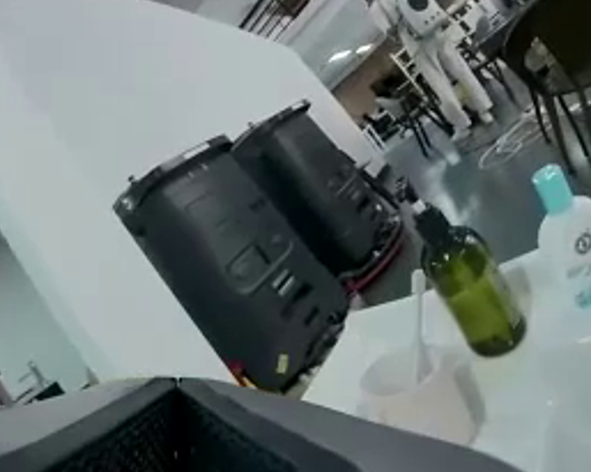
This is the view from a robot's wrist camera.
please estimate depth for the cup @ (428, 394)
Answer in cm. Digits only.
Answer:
32.1
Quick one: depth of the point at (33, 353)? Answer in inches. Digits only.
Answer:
115.2
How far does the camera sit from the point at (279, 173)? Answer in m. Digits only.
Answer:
1.818
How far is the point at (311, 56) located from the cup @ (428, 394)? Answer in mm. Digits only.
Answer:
6183
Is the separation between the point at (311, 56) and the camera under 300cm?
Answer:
no
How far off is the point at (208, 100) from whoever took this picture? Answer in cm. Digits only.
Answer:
247.1
